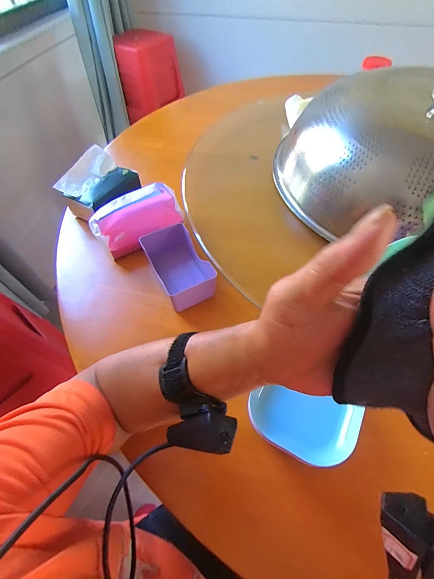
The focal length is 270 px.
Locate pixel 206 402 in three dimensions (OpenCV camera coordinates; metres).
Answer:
(-0.009, 0.105, 0.253)

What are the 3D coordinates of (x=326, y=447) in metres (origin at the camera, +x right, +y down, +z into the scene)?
(0.132, 0.189, 0.329)

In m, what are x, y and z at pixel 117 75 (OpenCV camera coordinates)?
(-0.516, -1.113, 1.428)

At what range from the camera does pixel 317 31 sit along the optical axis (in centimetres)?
166.5

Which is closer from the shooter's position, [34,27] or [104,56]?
[34,27]

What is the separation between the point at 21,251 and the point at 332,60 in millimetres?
2134

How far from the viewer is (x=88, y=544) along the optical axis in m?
0.224

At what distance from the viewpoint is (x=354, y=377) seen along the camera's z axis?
0.580ft

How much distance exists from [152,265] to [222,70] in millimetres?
1798

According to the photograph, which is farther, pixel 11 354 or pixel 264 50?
pixel 264 50

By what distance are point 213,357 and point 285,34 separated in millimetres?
2185

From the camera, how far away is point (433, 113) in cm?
51.5

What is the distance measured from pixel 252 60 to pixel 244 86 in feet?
3.065

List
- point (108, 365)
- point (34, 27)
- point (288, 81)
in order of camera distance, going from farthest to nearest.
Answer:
point (34, 27), point (288, 81), point (108, 365)

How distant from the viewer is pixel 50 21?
1251mm

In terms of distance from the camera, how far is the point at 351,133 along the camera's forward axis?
0.476 metres

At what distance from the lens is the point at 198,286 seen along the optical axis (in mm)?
447

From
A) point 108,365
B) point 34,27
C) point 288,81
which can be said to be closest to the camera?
point 108,365

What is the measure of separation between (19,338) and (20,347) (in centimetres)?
2.4

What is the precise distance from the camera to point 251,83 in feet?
3.461

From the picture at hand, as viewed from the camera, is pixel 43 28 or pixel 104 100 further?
pixel 104 100

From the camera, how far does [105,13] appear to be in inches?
51.01

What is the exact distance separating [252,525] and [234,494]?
3.8 centimetres
